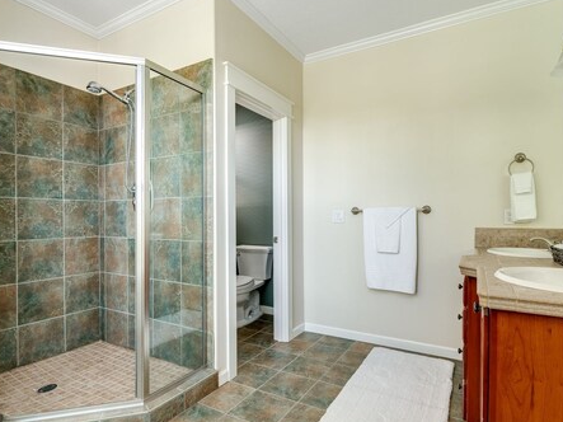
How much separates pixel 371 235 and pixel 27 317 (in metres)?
2.61

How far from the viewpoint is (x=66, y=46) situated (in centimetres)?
254

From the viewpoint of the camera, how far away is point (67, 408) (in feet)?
5.29

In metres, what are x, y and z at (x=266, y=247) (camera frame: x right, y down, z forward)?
(-0.16, 0.39, 3.42)

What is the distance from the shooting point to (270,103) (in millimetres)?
2525

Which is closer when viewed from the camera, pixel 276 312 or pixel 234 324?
pixel 234 324

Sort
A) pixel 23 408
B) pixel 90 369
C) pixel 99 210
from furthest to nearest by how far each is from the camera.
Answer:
1. pixel 99 210
2. pixel 90 369
3. pixel 23 408

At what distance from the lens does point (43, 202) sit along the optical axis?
2.35m

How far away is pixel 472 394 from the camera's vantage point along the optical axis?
1554 millimetres

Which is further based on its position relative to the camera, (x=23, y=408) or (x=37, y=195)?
(x=37, y=195)

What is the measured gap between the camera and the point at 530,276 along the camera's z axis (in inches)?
52.9

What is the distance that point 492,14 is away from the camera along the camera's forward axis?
2.29 meters

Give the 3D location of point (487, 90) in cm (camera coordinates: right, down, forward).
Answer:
(147, -85, 229)

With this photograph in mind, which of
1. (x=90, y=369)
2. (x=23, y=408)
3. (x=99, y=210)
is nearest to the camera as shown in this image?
(x=23, y=408)

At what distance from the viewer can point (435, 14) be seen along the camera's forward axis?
2385 millimetres

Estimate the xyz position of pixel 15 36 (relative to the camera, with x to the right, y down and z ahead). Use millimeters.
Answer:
(-1796, -1178, 2247)

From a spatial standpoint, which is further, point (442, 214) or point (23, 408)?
point (442, 214)

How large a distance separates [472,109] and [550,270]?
1404 mm

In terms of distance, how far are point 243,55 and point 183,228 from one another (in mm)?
1283

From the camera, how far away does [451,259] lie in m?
2.37

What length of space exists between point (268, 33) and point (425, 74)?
1.26 meters

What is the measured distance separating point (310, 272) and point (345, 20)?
209 cm

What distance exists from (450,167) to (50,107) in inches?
118
